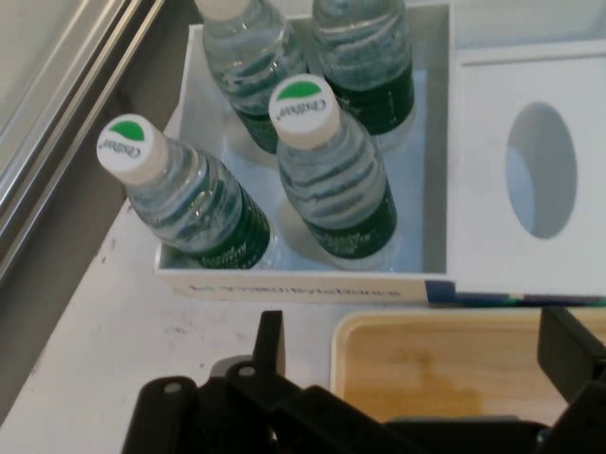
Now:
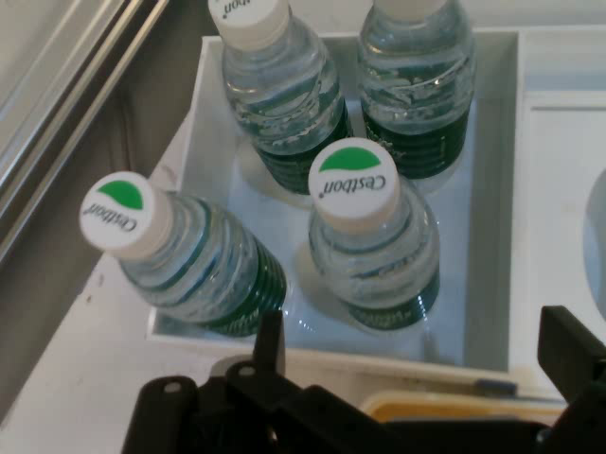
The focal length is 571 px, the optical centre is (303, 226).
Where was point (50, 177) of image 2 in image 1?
[63, 165]
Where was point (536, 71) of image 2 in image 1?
[469, 38]
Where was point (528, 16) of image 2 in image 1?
out of view
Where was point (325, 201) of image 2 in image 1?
[281, 122]
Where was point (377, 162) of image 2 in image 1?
[318, 90]
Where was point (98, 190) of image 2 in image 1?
[109, 129]
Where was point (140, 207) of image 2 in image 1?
[142, 139]
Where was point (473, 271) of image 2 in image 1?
[428, 211]
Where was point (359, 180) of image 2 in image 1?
[306, 104]
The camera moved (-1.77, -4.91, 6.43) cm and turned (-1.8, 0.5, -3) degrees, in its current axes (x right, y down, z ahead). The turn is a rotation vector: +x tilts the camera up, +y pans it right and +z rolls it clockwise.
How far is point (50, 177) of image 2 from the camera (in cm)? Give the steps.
Same point in image 1: (63, 165)
Lens distortion: small
Corrected for the turn = (63, 165) rotated by (1.8, -0.5, 3) degrees = (60, 134)
Parallax in y = 134 - 177 = -43 px
Pixels from centre = 134 - 226 = -92 px
Depth = (focal length * move down - pixels from centre * move ahead) / parallax = (571 * (-4.91) - (-92) * 6.43) / (-43) = (-2803.61 - (-591.56)) / (-43) = -2212.05 / (-43) = 51.4 cm
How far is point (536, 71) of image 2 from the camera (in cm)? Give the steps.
Same point in image 1: (469, 38)
Lens distortion: small
Corrected for the turn = (469, 38) rotated by (1.8, -0.5, 3) degrees = (476, 27)
Parallax in x = 476 - 536 = -60 px
Pixels from centre = 476 - 303 = 173 px
Depth = (focal length * move right - pixels from centre * move ahead) / parallax = (571 * (-1.77) - 173 * 6.43) / (-60) = (-1010.67 - 1112.39) / (-60) = -2123.06 / (-60) = 35.4 cm
